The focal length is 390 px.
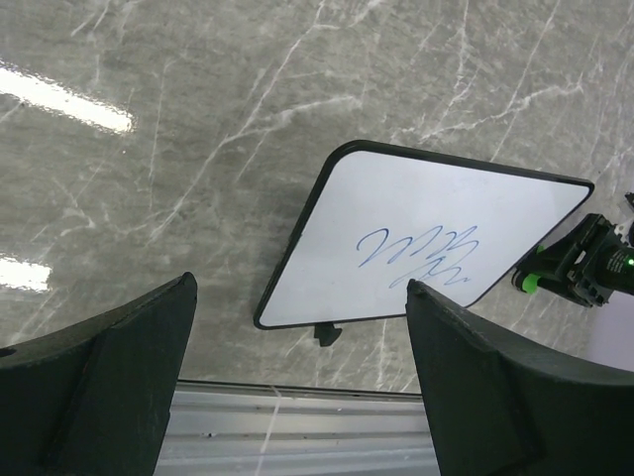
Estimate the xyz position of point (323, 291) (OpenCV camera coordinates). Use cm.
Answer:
(0.7, 4.5, 34.8)

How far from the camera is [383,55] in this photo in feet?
1.374

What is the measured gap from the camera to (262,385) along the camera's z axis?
1.300 ft

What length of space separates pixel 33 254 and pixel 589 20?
79.7cm

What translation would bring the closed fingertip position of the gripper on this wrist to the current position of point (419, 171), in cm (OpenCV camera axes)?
(7.8, -6.6, 11.9)

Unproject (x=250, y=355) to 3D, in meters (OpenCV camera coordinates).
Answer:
(-0.065, 0.114, 0.386)

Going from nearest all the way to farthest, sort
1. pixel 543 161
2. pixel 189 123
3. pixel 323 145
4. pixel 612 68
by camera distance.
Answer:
pixel 189 123
pixel 323 145
pixel 543 161
pixel 612 68

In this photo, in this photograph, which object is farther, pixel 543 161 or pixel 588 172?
pixel 588 172

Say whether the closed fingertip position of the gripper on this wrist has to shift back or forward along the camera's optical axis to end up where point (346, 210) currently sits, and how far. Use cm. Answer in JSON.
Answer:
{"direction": "forward", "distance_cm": 12.7}

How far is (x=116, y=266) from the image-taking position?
1.039 ft

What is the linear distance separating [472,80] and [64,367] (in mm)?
536

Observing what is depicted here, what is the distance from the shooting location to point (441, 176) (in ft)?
0.917

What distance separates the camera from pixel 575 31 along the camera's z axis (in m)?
0.585

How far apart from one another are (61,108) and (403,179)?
0.257 metres

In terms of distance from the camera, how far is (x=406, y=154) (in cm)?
25.2

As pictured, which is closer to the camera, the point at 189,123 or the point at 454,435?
the point at 454,435

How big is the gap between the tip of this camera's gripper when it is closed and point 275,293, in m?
0.182

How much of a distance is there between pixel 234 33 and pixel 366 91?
0.486 ft

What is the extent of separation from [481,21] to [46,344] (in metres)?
0.570

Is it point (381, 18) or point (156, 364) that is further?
point (381, 18)

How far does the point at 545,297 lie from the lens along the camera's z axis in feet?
2.078

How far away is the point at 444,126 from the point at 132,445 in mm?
471

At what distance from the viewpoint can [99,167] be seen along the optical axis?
0.302 m

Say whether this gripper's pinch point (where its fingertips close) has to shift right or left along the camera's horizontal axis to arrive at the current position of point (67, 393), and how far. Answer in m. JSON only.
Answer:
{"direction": "left", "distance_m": 0.040}

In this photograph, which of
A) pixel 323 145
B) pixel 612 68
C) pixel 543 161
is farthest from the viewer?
pixel 612 68

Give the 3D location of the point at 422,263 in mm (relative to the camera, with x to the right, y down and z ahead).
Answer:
(102, 22, 369)

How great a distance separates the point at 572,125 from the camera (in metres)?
0.612
